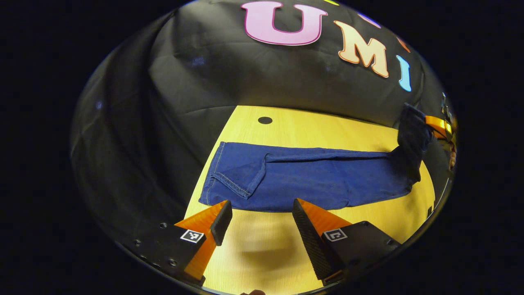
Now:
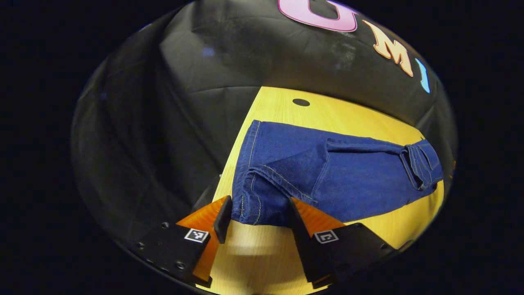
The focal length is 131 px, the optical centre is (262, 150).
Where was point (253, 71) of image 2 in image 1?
[228, 93]
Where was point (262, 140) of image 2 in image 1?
[225, 156]
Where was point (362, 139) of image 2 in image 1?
[307, 150]
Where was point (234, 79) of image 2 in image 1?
[213, 101]
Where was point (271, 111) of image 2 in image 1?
[237, 131]
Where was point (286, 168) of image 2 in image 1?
[232, 174]
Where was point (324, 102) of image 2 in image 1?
[287, 117]
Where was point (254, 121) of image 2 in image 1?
[221, 142]
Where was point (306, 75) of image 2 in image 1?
[272, 93]
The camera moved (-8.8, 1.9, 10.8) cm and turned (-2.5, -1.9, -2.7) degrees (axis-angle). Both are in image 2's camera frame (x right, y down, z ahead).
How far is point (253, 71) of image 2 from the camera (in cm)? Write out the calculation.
Match in image 1: (228, 93)
Lens distortion: too large to triangulate
Estimated depth ~ 40.5 cm
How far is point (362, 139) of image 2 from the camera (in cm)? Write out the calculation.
Match in image 1: (307, 150)
Lens distortion: too large to triangulate
Estimated depth ~ 22.7 cm
